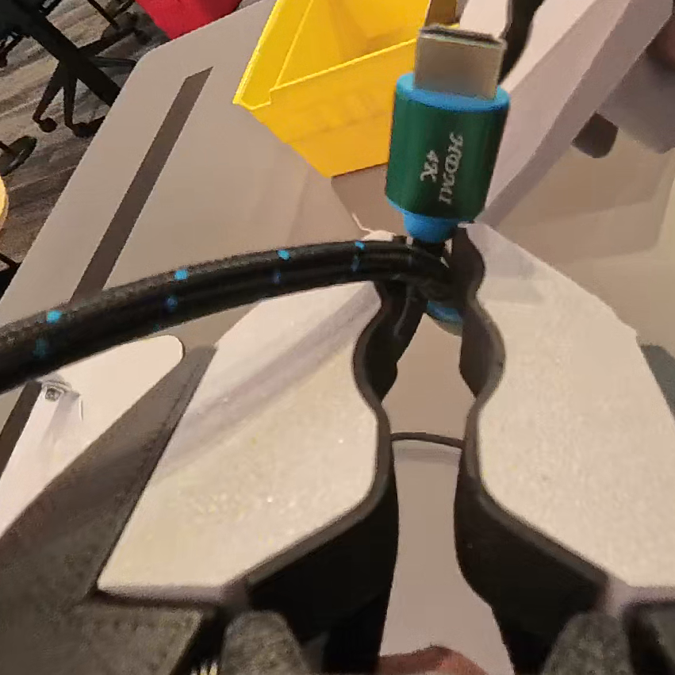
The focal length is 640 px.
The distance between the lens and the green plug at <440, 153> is 4.1 inches.
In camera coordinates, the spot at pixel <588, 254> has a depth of 14.3 inches.
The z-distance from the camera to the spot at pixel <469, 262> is 4.5 inches.
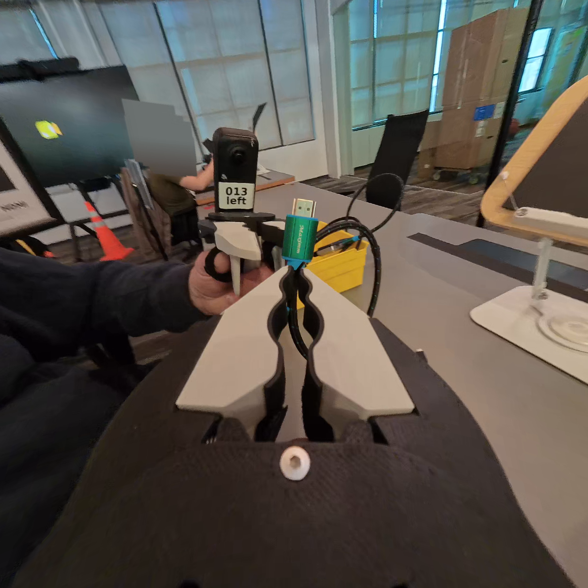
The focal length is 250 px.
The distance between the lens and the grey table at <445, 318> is 17.3 inches.
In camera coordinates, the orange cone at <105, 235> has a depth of 120.2 inches.
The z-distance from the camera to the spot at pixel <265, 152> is 188.9 inches.
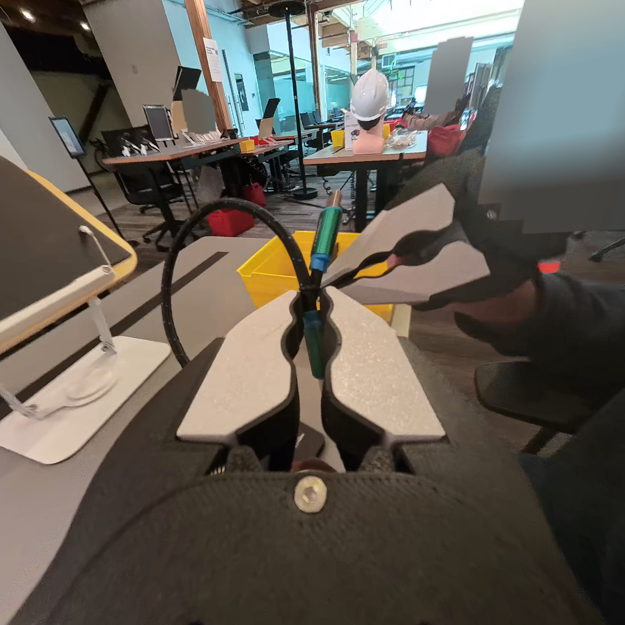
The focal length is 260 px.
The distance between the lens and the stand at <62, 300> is 13.5 inches.
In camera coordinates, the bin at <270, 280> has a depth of 19.4 inches.
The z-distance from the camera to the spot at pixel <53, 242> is 15.1 inches.
